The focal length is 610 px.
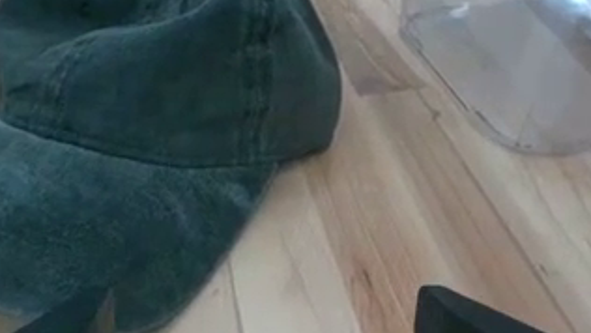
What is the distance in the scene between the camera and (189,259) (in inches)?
9.50

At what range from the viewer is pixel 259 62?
0.262 m

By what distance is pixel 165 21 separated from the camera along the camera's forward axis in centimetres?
25.3

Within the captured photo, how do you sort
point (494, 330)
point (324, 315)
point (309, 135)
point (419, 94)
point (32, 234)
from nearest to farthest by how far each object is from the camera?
1. point (494, 330)
2. point (32, 234)
3. point (324, 315)
4. point (309, 135)
5. point (419, 94)

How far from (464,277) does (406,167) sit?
68 millimetres

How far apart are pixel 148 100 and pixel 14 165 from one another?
0.061 m

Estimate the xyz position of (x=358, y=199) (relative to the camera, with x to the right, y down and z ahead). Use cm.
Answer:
(2.8, 1.5, 28.8)

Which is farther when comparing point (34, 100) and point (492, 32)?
point (492, 32)

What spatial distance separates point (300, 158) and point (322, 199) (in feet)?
0.099

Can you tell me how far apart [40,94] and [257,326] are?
0.131m

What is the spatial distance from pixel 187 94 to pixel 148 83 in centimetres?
1.7

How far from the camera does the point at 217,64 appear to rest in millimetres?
255

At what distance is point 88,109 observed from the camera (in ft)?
0.794

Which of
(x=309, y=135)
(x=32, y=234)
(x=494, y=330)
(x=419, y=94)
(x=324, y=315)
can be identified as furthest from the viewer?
(x=419, y=94)

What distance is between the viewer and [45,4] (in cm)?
28.4

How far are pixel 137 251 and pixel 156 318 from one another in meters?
0.027

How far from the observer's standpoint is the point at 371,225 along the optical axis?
0.276 meters

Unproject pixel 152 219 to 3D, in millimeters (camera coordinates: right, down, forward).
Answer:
(-57, 21, 236)

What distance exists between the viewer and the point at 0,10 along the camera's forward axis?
0.285 meters

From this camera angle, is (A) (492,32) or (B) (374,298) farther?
(A) (492,32)

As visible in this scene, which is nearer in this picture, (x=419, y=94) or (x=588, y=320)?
(x=588, y=320)

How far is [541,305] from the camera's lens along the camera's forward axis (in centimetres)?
24.7

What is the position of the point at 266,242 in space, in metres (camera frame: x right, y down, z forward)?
(-0.013, 0.033, 0.266)
